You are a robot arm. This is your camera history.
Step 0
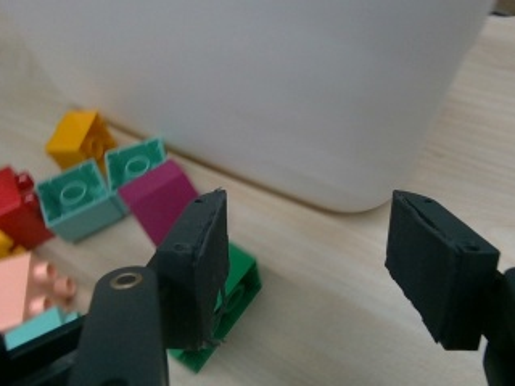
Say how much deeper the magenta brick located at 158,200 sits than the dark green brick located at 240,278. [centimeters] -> 2.4 centimetres
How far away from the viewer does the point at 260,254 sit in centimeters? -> 17.9 centimetres
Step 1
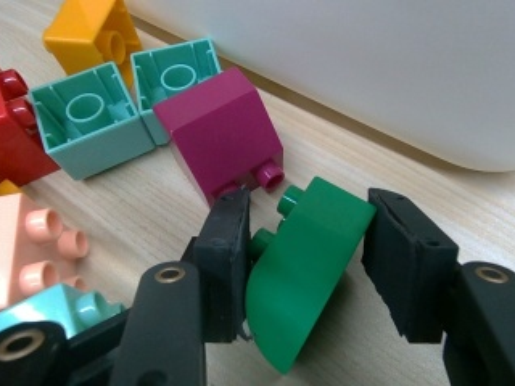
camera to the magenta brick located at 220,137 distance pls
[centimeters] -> 11.2 centimetres
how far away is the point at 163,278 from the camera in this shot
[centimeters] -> 6.7 centimetres
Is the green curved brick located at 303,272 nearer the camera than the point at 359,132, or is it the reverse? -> the green curved brick located at 303,272
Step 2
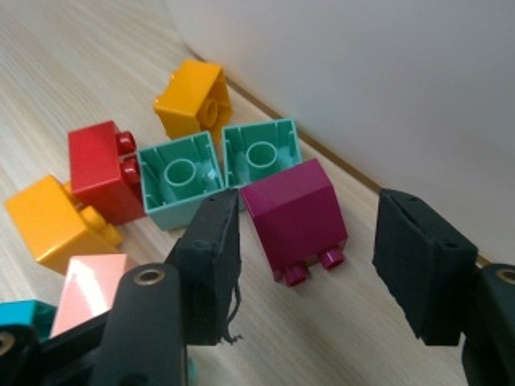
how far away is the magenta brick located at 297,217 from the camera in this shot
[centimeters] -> 12.4 centimetres
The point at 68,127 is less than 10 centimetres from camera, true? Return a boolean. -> false
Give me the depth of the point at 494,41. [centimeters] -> 7.1 centimetres
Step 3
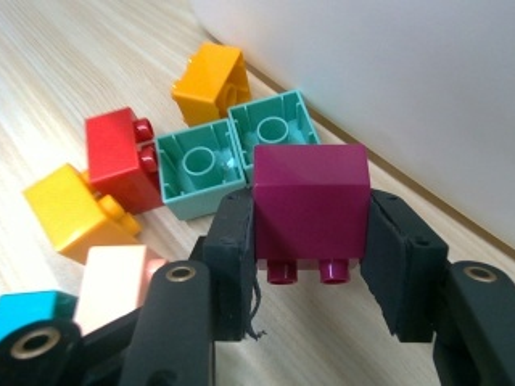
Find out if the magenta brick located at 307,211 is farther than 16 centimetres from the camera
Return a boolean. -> false
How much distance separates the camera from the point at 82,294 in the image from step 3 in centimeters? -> 10.9 centimetres
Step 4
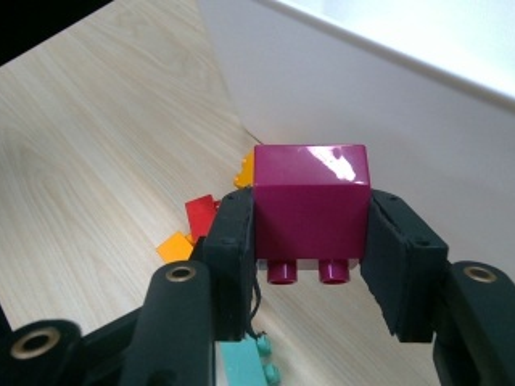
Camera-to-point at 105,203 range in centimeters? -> 29.1 centimetres
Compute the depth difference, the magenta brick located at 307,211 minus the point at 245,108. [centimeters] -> -16.1 centimetres
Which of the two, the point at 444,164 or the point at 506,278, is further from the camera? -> the point at 444,164
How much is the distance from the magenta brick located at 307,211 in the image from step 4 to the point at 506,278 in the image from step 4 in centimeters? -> 4.6 centimetres
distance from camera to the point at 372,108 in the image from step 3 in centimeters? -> 12.4 centimetres
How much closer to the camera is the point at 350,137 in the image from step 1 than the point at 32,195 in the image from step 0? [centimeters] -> 3.9 centimetres
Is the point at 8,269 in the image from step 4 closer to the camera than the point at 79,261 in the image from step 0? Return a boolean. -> false
